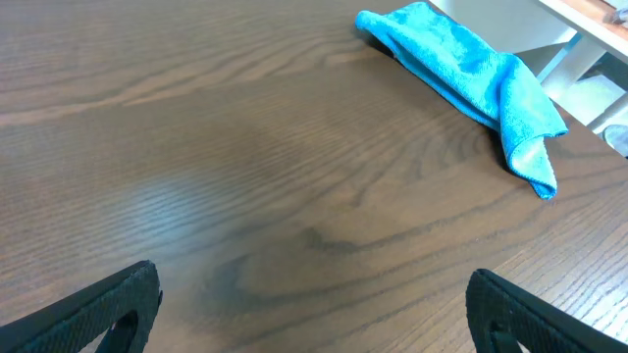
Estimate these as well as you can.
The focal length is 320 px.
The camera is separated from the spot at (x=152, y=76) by 32 centimetres.
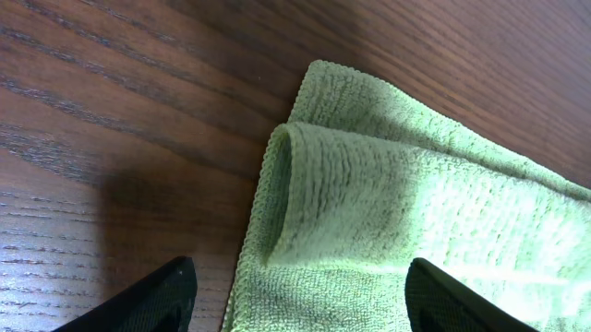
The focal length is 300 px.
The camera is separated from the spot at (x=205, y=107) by 11 centimetres.
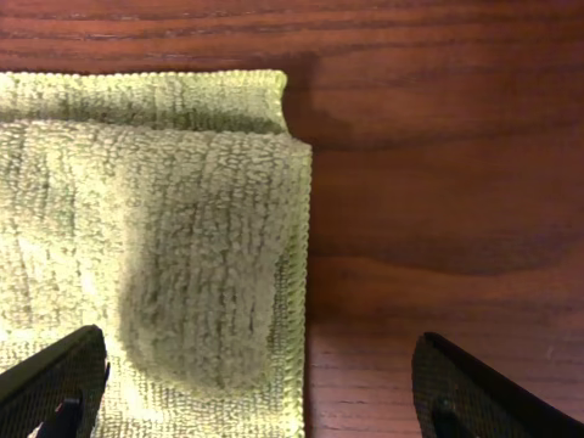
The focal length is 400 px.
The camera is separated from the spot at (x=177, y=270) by 9 centimetres.
